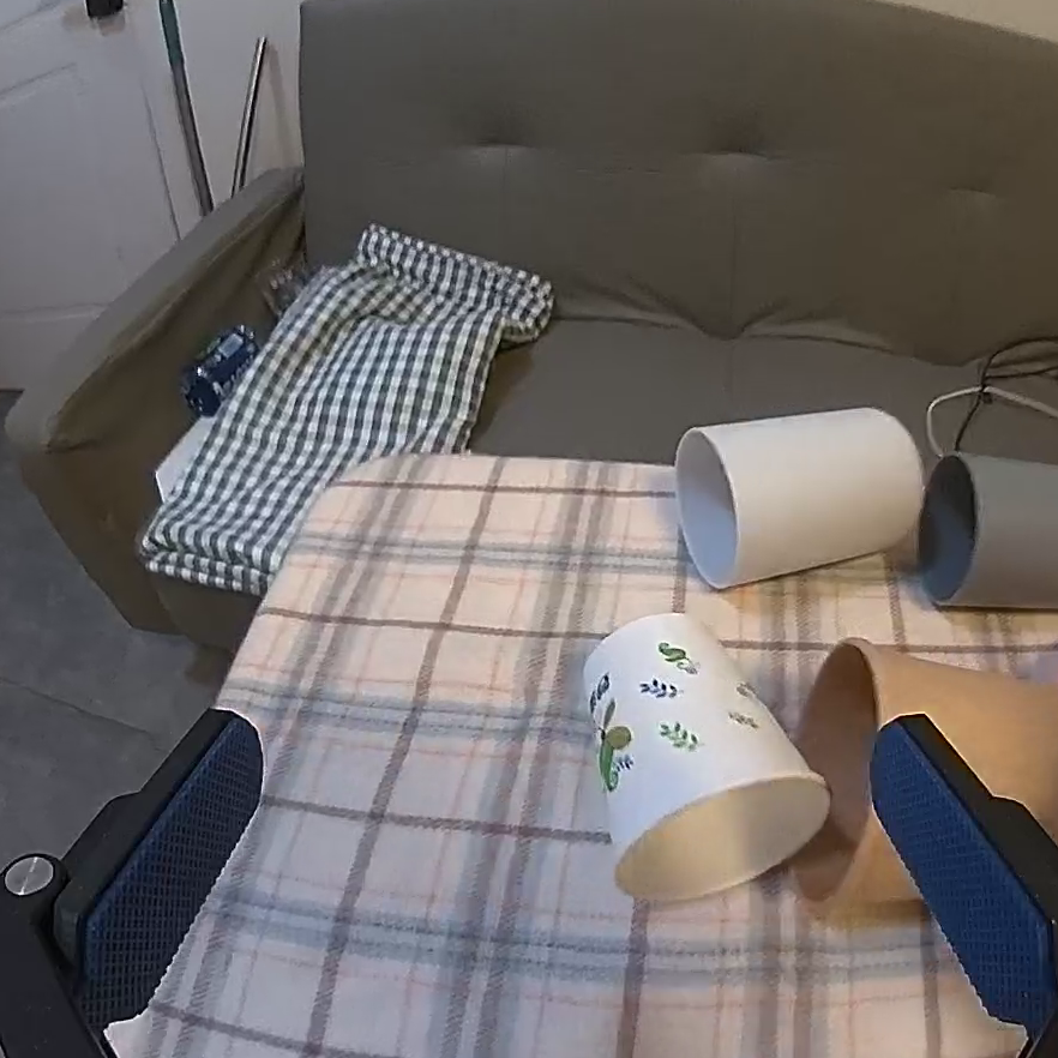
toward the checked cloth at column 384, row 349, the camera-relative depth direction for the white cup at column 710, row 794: farther
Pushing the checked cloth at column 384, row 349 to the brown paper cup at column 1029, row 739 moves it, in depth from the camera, closer
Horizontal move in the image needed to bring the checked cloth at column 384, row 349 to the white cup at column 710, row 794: right.
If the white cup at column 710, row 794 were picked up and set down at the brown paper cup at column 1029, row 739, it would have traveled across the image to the right.
